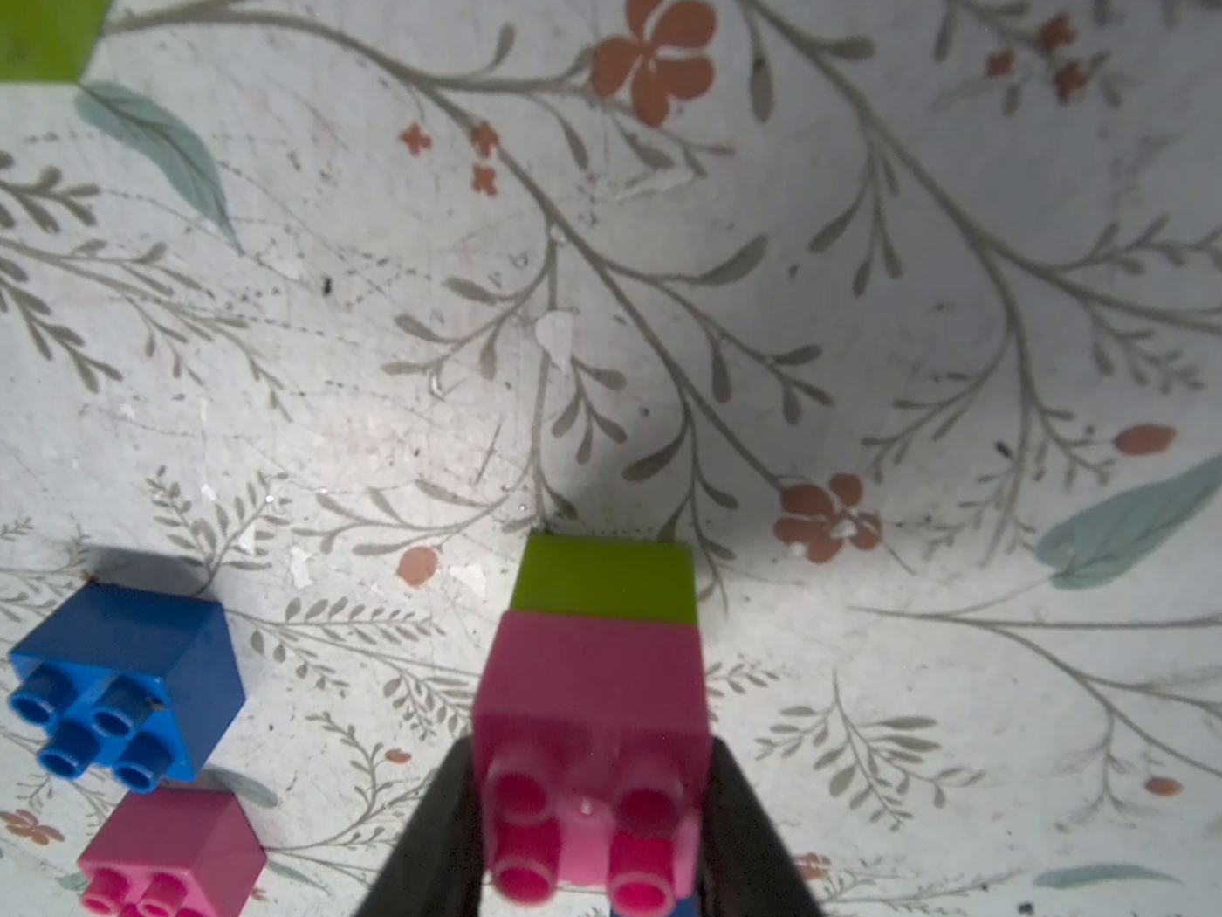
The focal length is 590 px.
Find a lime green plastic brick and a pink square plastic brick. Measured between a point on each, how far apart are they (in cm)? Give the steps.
Lime green plastic brick: at (589, 578), depth ≈ 10.1 cm
Pink square plastic brick: at (589, 716), depth ≈ 7.7 cm
Gap in the image plane ≈ 1.1 cm
Depth gap = 10.1 - 7.7 = 2.4 cm
Total distance = √(gap in the image plane² + depth gap²) = √(1.1² + 2.4²) = 2.6 cm
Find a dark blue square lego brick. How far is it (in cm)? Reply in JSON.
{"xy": [129, 691], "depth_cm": 11.5}
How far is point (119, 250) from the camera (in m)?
0.095
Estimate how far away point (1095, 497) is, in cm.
9.9
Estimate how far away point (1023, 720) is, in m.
0.124
